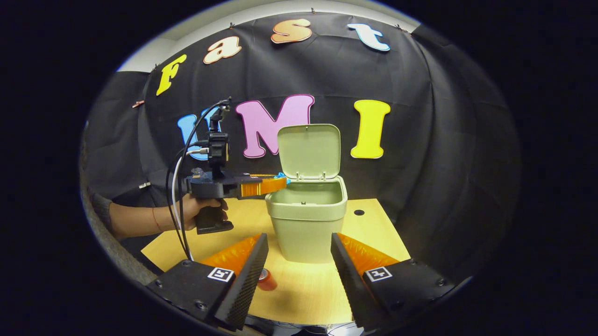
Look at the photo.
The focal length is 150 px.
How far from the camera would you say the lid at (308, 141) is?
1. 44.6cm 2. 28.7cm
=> 1
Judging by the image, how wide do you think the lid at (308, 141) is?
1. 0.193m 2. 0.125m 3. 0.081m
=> 1
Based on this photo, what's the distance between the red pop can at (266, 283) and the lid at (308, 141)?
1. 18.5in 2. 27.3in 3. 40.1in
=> 1
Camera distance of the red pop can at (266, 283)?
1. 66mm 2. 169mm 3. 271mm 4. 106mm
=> 3
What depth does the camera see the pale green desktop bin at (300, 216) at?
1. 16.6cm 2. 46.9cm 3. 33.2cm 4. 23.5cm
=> 3
